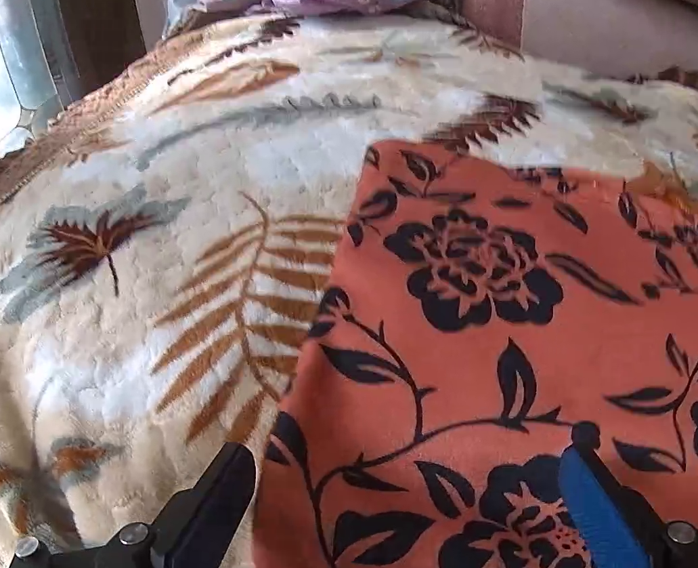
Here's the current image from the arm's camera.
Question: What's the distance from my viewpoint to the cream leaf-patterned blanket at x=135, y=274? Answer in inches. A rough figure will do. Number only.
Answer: 8

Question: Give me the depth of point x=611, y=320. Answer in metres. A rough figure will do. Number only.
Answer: 0.15

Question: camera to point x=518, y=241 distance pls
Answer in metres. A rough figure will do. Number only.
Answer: 0.18

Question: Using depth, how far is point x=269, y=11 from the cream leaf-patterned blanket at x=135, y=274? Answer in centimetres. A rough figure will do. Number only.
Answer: 54

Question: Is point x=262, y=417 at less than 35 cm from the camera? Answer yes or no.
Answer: yes

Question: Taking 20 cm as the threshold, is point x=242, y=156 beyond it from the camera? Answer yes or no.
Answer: yes

